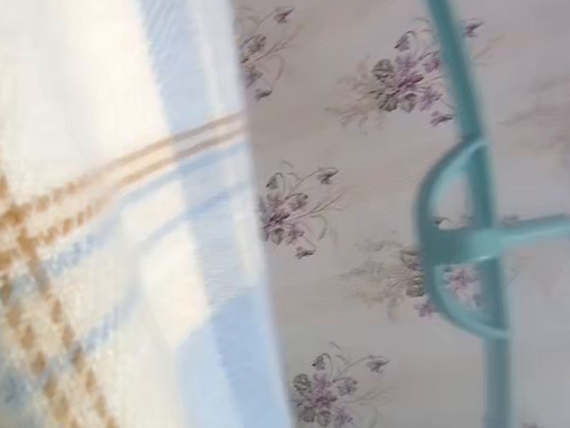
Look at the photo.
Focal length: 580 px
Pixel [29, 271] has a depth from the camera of 6.9 cm.
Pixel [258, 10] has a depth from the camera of 87.4 cm.
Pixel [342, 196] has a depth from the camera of 83.9 cm.
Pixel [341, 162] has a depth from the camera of 84.3 cm.
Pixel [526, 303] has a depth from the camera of 79.2 cm.
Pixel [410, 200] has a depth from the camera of 82.4 cm.
